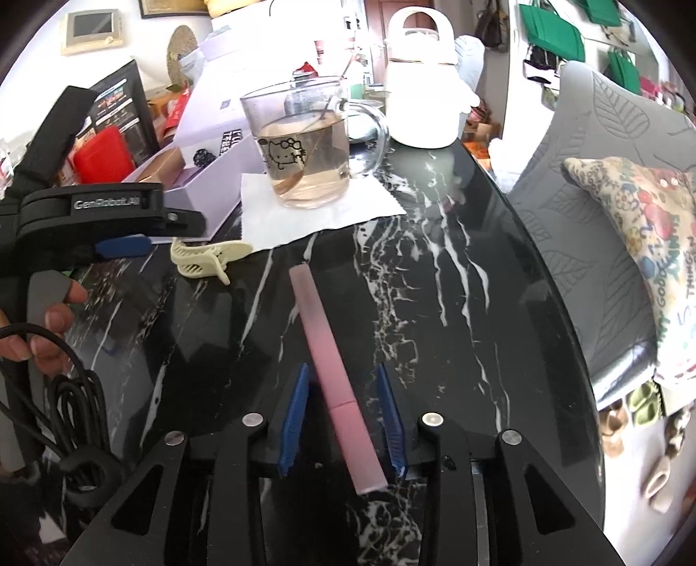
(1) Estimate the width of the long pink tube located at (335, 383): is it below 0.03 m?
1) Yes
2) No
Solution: 1
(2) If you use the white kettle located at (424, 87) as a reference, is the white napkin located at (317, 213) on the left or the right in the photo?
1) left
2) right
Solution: 1
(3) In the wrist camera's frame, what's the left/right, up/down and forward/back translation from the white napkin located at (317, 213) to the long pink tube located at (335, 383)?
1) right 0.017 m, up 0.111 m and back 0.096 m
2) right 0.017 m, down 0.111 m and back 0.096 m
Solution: 2
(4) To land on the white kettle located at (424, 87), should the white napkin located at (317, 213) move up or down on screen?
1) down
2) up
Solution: 2
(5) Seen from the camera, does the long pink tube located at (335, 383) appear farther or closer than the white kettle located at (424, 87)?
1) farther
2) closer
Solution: 2
